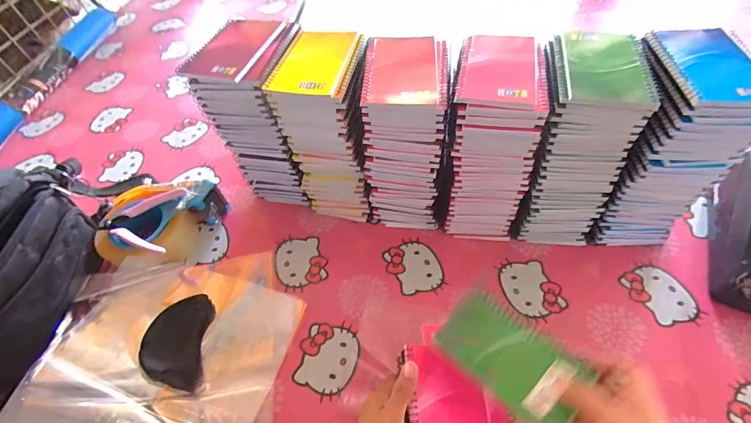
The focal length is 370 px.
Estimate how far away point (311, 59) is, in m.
0.444
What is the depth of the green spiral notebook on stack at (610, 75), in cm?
40.5
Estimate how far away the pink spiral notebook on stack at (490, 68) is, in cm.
42.0
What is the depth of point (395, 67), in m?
0.422
